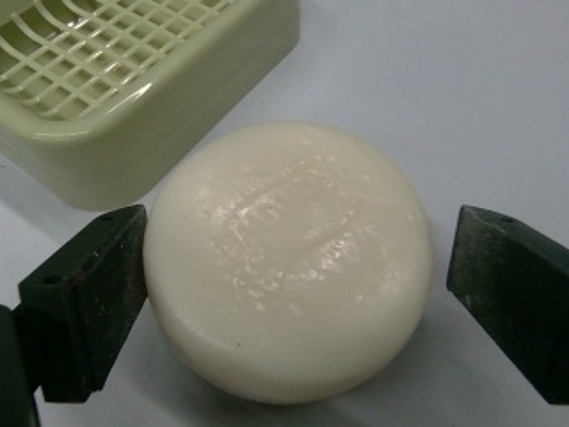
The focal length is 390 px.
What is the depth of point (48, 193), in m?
0.13
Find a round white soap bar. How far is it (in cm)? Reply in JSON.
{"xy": [288, 248], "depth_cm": 8.2}
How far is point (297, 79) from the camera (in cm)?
15.4
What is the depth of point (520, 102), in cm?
15.0
